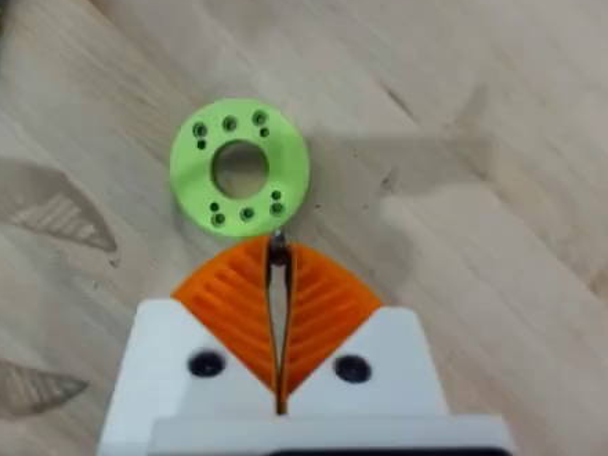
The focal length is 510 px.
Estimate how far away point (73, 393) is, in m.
0.360
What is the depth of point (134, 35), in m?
0.326
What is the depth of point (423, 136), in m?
0.333
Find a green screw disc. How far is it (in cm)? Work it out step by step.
Position in the image: (241, 169)
Edges: (170, 168), (308, 168)
Apparent size = 308 - 170 = 138 px
Real size ≈ 8.7 cm
Distance = focal length * real size / apparent size = 510 * 8.7 / 138 = 32.2 cm
